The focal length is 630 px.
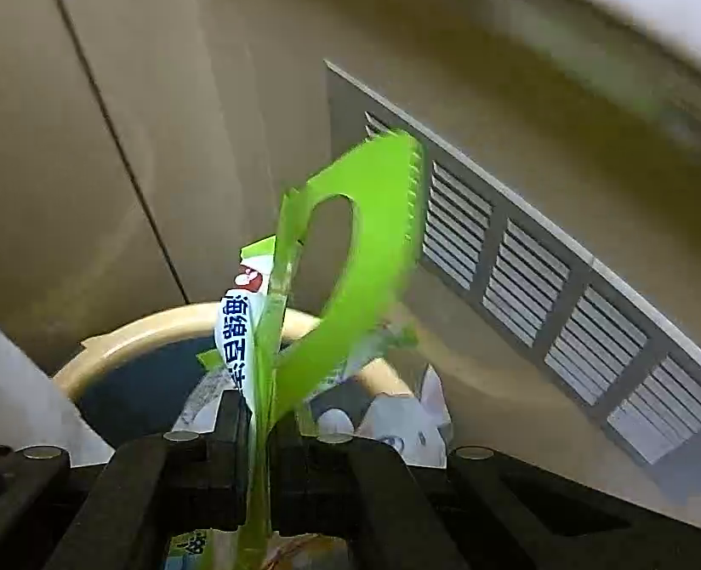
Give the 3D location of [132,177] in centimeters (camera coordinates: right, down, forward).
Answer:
(-13.1, -6.5, 36.6)

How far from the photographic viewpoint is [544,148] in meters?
0.192

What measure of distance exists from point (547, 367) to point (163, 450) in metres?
0.214

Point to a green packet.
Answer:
(351,250)

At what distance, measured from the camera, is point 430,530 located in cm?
7.3

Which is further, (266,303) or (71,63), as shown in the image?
(71,63)

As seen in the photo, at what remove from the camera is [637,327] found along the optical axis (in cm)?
20.7

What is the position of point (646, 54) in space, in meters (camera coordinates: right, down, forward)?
(0.074, -0.054, 0.137)

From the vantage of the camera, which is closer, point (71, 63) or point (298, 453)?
point (298, 453)

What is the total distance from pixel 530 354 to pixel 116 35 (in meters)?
0.254

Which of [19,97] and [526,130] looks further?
[19,97]

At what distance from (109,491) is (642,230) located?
16.4cm

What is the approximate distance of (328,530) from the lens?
0.094 meters

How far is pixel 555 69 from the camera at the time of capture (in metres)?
0.166

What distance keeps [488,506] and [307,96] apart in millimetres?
244

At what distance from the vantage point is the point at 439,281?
0.305 m

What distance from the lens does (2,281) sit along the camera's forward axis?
33.6 centimetres

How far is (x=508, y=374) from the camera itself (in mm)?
305
